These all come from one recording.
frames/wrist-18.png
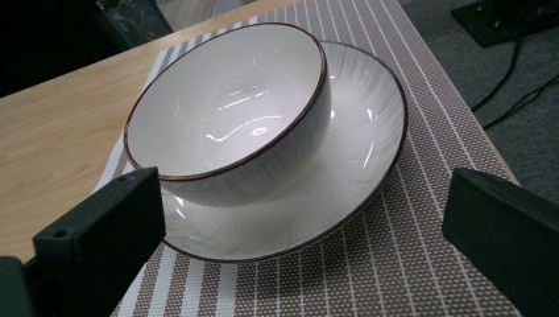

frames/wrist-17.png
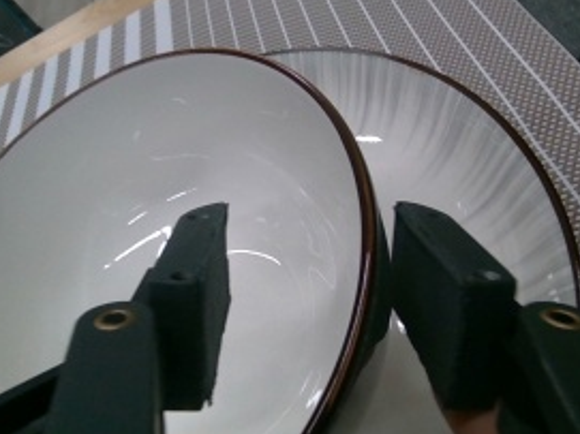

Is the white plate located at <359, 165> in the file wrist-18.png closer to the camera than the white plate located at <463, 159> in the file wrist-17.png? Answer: no
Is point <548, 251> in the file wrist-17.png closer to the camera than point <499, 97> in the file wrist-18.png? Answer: yes
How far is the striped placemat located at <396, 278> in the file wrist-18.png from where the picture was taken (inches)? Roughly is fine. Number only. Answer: 5
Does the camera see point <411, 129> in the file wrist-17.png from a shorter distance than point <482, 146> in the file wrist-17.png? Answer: no
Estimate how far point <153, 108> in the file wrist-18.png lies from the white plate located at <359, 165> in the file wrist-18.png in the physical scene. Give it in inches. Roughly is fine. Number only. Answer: 5
